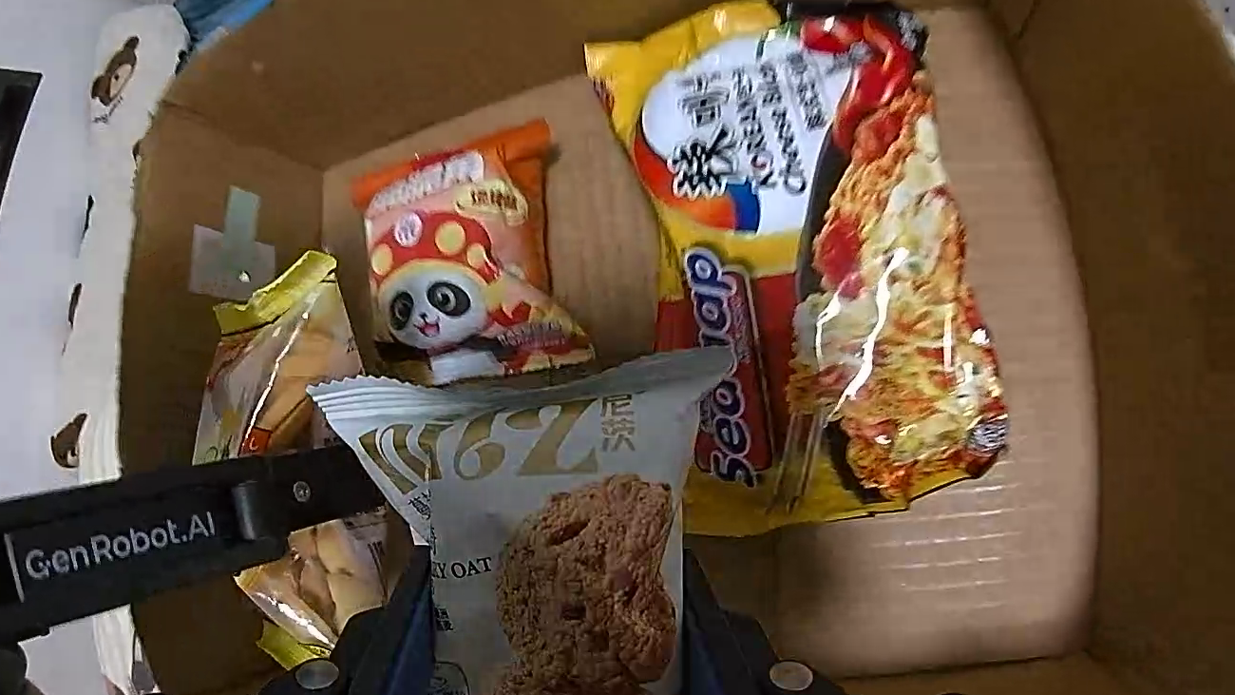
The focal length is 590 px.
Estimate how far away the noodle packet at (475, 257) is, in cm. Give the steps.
True size ≈ 6.3 cm
Opposite edges: (371, 277), (544, 244)
Size in pixels = √((544 − 371)² + (277 − 244)²) = 176 px
Depth = focal length × true size / size in pixels = 590 × 6.3 / 176 = 21.1 cm
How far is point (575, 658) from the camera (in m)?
0.092
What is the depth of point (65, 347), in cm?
73.2
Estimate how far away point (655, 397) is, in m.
0.096
